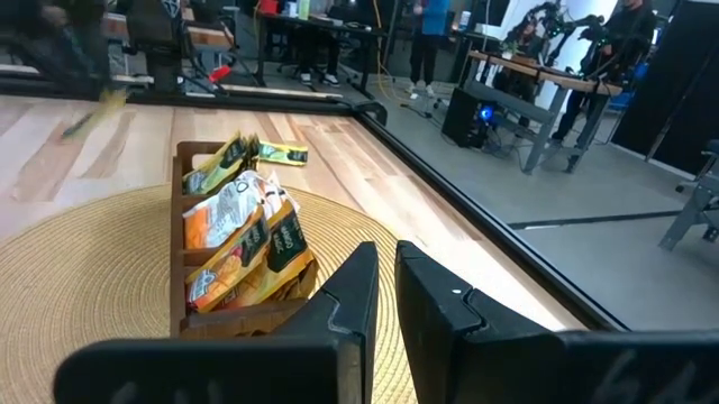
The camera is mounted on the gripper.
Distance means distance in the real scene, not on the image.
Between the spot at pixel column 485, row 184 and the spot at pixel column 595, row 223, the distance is 0.8 m.
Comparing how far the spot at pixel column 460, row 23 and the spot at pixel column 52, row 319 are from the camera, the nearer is the spot at pixel column 52, row 319.
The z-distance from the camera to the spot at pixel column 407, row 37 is 4.5 m.
